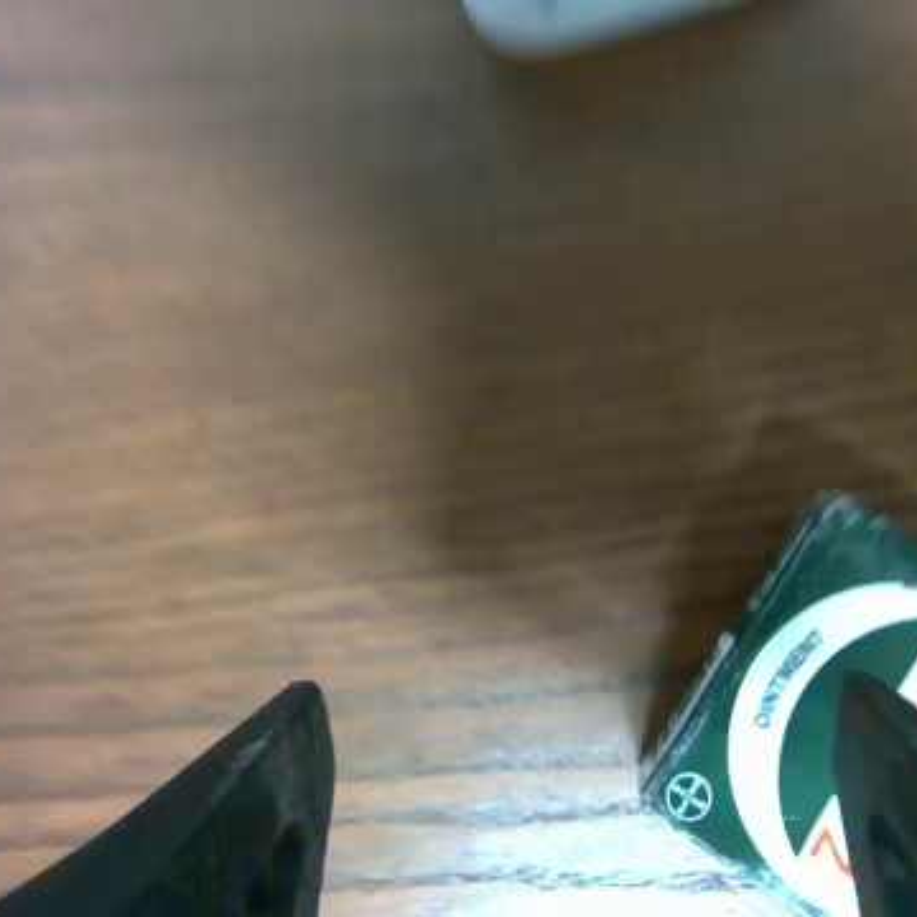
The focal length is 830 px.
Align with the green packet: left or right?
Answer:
Right
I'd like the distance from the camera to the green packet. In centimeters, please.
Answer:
Roughly 13.3 cm
